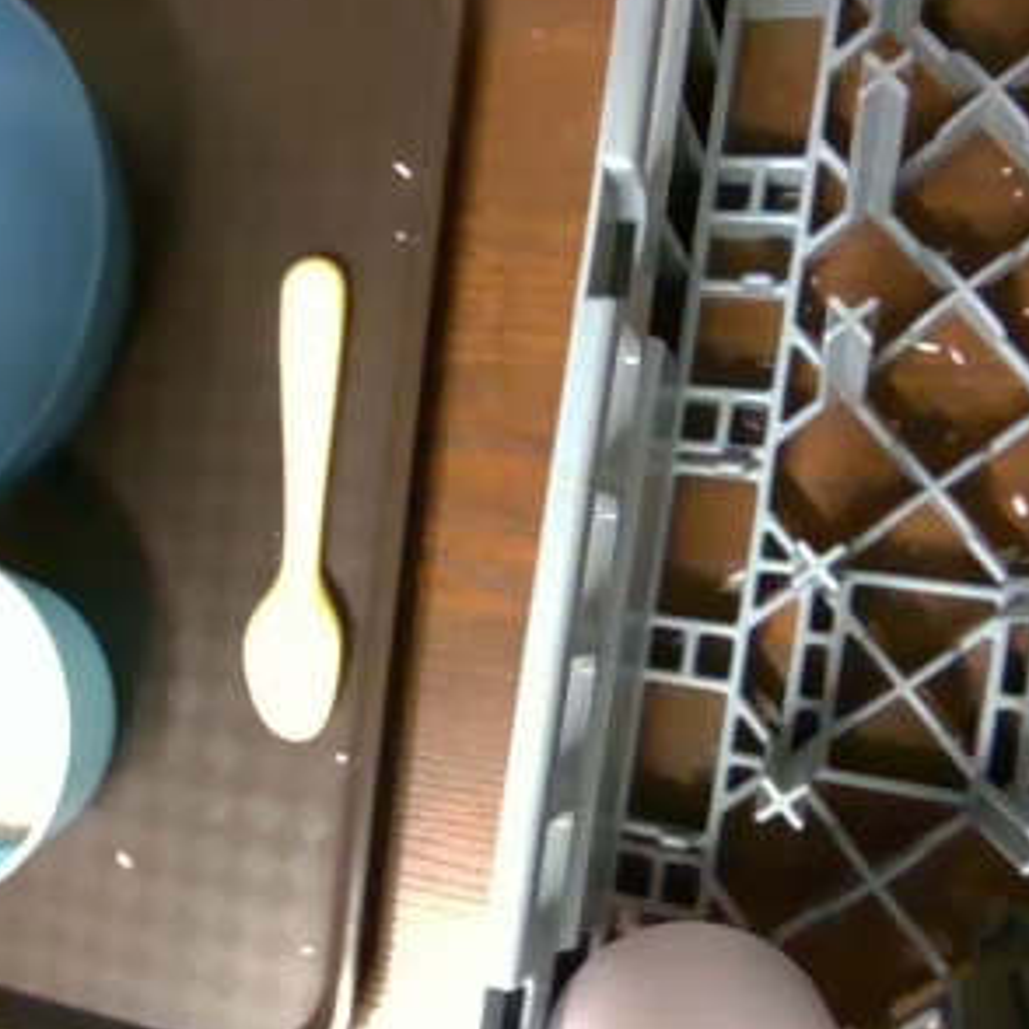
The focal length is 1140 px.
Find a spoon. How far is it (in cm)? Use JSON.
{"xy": [295, 638], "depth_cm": 37.8}
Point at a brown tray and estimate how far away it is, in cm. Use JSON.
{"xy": [155, 953], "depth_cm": 40.2}
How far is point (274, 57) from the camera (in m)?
0.394
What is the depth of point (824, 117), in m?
0.318
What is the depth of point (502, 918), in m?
0.259
